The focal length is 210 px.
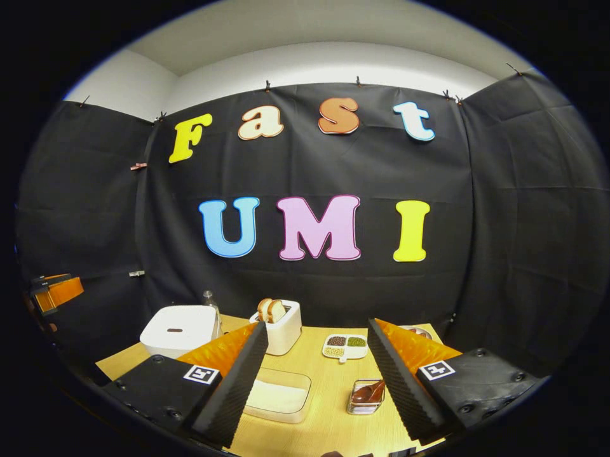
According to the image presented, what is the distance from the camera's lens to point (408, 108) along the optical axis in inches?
32.07

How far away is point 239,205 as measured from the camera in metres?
0.933

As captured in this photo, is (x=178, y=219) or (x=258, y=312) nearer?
(x=258, y=312)

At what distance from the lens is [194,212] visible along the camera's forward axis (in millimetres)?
935

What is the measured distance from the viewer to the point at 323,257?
885 mm

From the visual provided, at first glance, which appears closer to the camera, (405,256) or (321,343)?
(321,343)

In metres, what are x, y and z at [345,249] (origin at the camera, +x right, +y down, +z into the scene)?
(0.175, 0.105, 0.868)

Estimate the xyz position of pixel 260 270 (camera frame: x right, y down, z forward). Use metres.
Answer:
(-0.213, 0.222, 0.931)

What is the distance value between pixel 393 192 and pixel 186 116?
1.296m

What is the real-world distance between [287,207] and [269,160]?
0.270 m

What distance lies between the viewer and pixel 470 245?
775mm

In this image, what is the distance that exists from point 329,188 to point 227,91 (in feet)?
3.179

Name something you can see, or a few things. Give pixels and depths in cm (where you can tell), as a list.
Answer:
- rice cooker [179,330]
- chopstick holder [363,410]
- rice tray [279,397]
- toaster [282,327]: 58.3 cm
- divided dish [345,346]: 59.9 cm
- table [326,387]: 39.9 cm

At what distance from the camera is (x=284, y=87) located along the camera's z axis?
0.895 m

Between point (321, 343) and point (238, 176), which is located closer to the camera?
point (321, 343)

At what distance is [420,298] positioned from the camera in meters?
0.809

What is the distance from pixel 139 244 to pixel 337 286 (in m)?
1.077

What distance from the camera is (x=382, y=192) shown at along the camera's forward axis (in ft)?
2.761
